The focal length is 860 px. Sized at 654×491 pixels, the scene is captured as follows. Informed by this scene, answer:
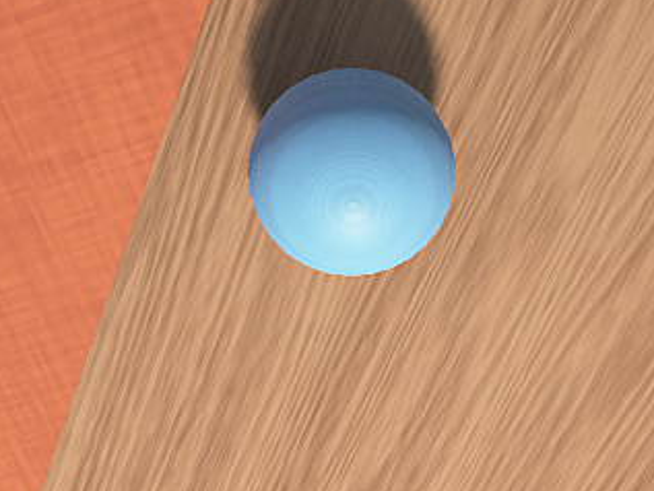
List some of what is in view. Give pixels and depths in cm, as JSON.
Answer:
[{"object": "ball", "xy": [351, 172], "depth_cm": 20.8}]

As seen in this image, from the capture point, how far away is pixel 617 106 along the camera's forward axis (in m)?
0.257

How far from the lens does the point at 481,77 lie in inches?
10.02

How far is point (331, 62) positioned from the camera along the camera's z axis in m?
0.253

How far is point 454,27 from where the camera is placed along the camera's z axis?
0.249 metres
